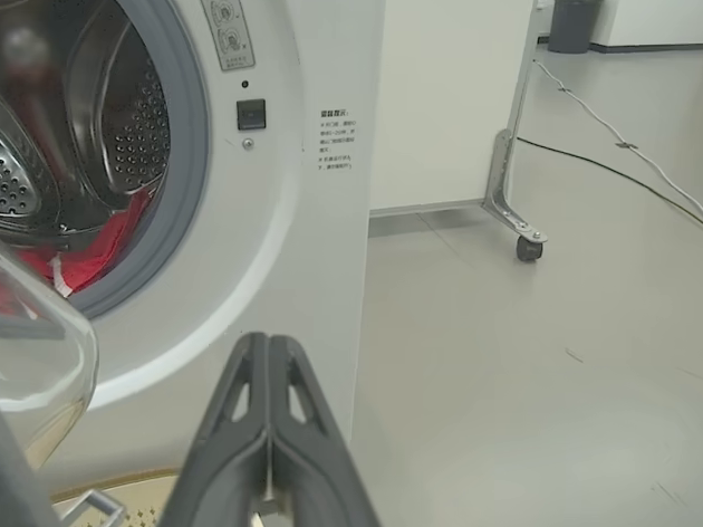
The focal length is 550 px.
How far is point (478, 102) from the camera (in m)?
1.075
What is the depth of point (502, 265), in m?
1.122
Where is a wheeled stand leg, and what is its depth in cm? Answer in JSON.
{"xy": [528, 238], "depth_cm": 110.5}
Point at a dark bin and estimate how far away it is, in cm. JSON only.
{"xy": [577, 6], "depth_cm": 279.5}
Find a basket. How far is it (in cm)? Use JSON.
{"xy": [141, 495], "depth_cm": 52.2}
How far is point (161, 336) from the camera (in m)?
0.477
